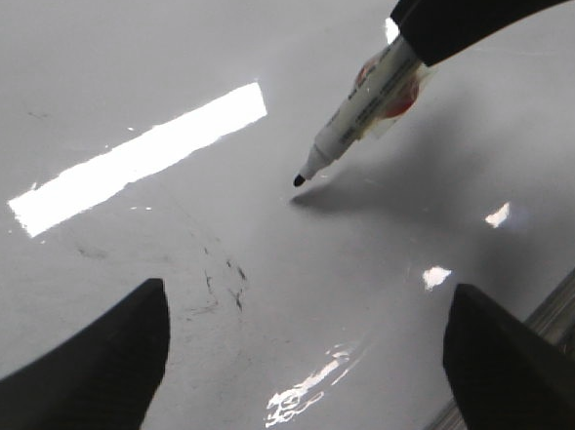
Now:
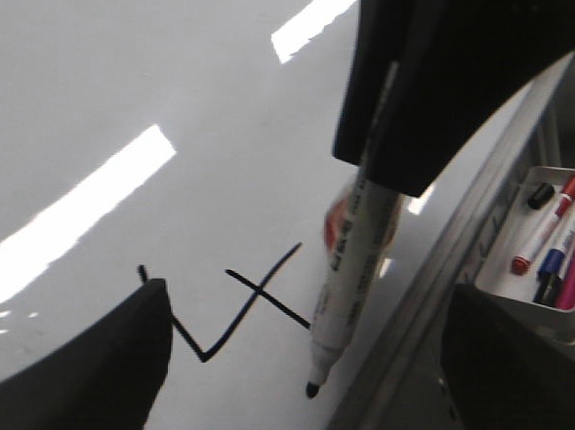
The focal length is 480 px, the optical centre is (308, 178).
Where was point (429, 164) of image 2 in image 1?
moved
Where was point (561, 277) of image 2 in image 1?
out of view
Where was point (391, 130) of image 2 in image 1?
moved
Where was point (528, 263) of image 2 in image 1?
out of view
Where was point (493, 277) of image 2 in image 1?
out of view
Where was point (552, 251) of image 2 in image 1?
out of view
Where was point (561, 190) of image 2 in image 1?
out of view
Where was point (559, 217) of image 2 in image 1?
out of view
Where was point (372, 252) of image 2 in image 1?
moved
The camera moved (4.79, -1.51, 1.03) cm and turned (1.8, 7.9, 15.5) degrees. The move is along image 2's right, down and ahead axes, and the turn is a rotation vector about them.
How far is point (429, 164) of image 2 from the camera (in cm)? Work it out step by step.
Match in image 1: it moved, so can't triangulate
Estimated depth ≈ 13.6 cm
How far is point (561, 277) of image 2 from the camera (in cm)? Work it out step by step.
Match in image 1: out of view, so can't triangulate
Estimated depth ≈ 43.6 cm
